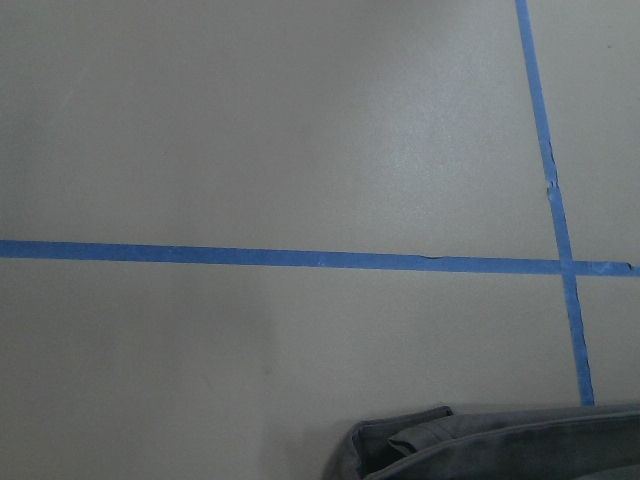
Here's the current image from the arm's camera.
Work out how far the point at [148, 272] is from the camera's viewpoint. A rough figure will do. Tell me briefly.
It's 0.27 meters away.
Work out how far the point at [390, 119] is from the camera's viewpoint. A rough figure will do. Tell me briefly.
It's 0.32 meters away.
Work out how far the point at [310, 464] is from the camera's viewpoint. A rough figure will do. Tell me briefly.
It's 0.25 meters away.
